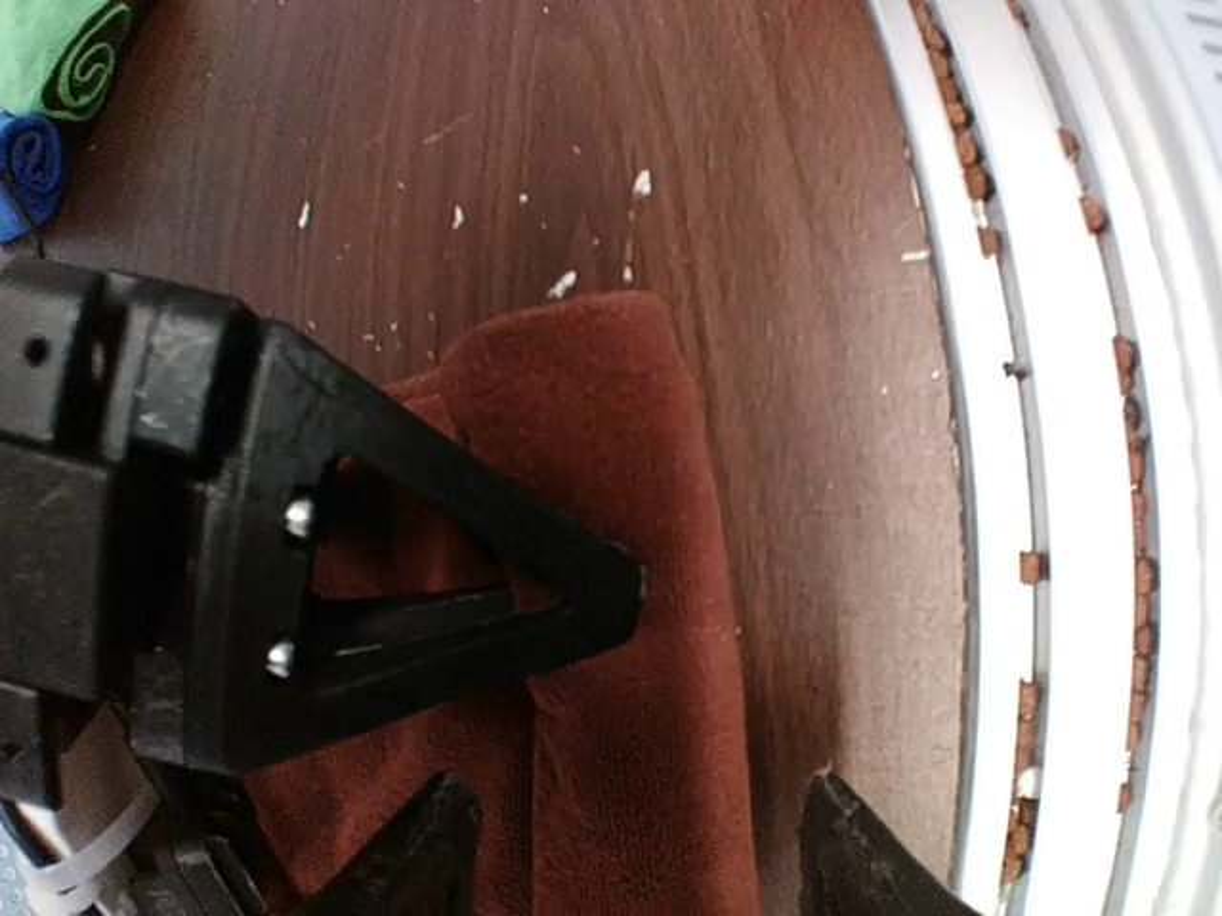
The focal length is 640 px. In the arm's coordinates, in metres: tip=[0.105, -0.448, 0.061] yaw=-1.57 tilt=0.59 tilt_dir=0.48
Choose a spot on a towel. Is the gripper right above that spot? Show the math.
Towel: pixel (604, 764)
Where the gripper would land: (676, 754)
Offset right in the image ≈ -0.015 m
Offset up in the image ≈ -0.003 m
Image right, in the arm's axes = (cos(yaw), sin(yaw)) = (cos(-1.57), sin(-1.57)) = (0.001, -1.000)
Image up, in the arm's axes = (-sin(yaw), cos(yaw)) = (1.000, 0.001)
Move = offset right × image right + offset up × image up = -0.015 × (0.001, -1.000) + (-0.003) × (1.000, 0.001) = (-0.003, 0.015) m
Goal = tip + move = (0.105, -0.448) + (-0.003, 0.015) = (0.102, -0.433) m
Distance to move = √((-0.003)² + 0.015²) = 0.015 m
Lined up (within 0.02 m)? 0.015 < 0.02, so yes
